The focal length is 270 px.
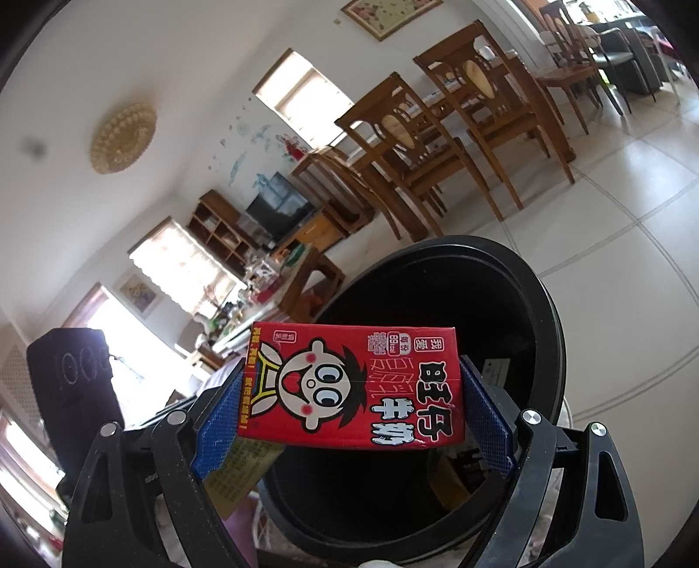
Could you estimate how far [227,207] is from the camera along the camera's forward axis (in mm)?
4089

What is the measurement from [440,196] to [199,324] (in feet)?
11.953

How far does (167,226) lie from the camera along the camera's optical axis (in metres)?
3.936

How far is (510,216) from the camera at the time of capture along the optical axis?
1.382m

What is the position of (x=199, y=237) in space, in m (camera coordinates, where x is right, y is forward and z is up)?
(-2.711, 4.310, 1.004)

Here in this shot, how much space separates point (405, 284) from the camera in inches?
12.24

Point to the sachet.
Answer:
(245, 472)

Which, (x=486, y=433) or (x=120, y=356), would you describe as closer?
(x=486, y=433)

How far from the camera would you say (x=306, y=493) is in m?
0.197

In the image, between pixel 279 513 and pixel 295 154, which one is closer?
pixel 279 513

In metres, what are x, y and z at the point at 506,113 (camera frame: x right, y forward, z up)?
(0.865, 1.057, 0.986)

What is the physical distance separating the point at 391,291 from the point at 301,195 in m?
3.475

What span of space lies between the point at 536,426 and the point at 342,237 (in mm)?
3539

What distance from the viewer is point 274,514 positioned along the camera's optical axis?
154 mm

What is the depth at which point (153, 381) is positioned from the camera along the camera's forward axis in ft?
9.454

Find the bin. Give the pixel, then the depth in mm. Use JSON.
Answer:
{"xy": [555, 332], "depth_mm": 123}

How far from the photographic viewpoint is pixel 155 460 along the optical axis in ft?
0.154

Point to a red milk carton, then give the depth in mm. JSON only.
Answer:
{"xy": [350, 385], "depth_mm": 100}

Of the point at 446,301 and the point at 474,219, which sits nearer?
the point at 446,301

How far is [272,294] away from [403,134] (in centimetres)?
151.1
